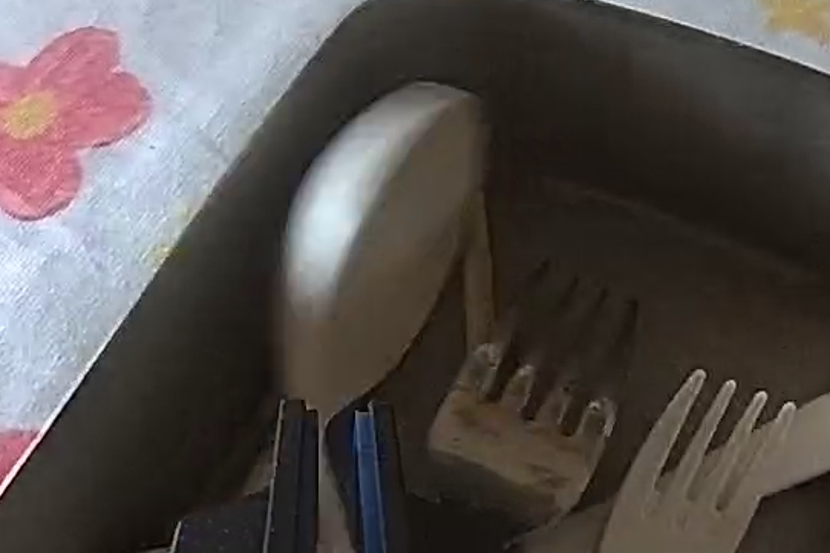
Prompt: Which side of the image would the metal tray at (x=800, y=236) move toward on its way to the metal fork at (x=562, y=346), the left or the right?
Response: left

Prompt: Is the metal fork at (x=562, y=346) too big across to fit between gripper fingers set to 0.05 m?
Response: no

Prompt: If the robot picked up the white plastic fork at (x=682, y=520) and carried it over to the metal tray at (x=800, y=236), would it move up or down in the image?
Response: up

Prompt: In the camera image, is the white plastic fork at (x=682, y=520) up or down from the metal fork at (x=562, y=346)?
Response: down

